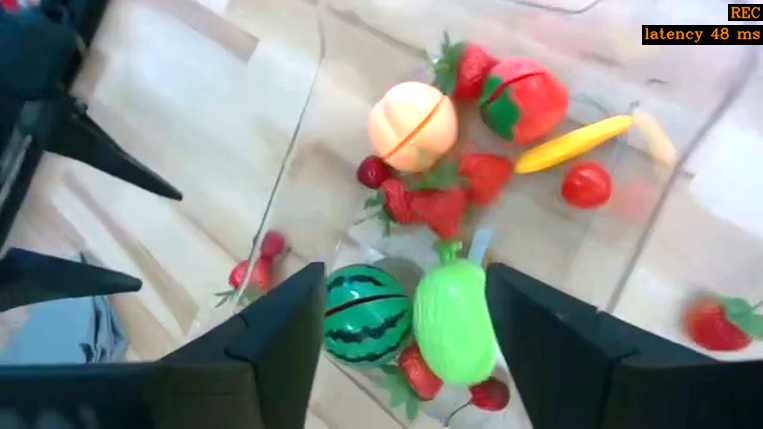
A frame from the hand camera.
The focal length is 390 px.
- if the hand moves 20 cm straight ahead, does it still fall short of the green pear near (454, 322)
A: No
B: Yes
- A: No
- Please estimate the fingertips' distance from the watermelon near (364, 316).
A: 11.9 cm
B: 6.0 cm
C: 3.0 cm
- A: 11.9 cm
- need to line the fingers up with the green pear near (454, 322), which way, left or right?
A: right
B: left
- A: right
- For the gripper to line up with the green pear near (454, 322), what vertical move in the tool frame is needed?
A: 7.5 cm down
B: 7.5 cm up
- A: 7.5 cm down
